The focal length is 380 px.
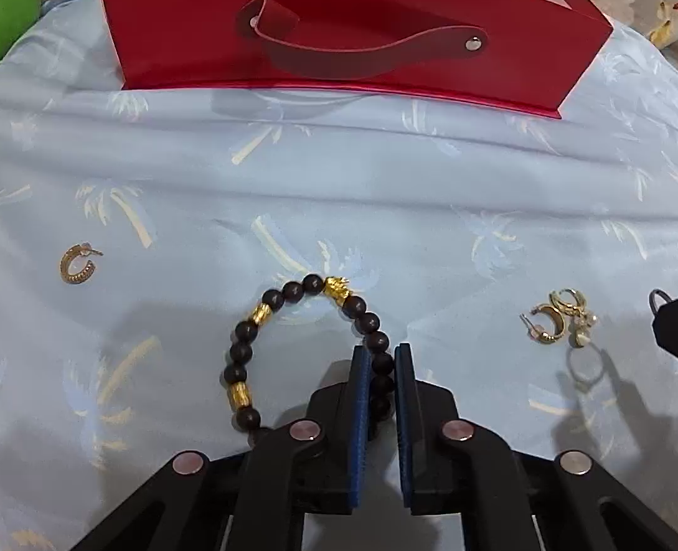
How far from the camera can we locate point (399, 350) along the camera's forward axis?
0.113 m

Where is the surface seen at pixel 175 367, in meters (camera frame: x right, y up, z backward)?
(-0.058, -0.032, -0.123)

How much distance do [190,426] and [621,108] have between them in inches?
17.03

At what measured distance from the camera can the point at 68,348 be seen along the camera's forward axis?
12.0 centimetres

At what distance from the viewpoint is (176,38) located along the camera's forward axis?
0.180 metres

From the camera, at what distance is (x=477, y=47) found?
0.194m

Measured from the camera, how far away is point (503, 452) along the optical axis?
0.063 m

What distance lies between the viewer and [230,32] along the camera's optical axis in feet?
0.597

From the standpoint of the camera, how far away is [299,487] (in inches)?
2.54

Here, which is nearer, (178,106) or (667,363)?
(667,363)

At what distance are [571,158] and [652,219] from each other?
0.074m

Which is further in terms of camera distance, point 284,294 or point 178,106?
point 178,106

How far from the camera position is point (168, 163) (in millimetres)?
170

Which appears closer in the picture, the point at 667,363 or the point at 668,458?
the point at 668,458

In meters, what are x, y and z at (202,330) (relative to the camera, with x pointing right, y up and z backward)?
(-0.049, -0.020, -0.131)

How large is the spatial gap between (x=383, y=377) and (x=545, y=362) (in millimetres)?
69

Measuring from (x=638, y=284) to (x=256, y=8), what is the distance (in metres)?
0.258
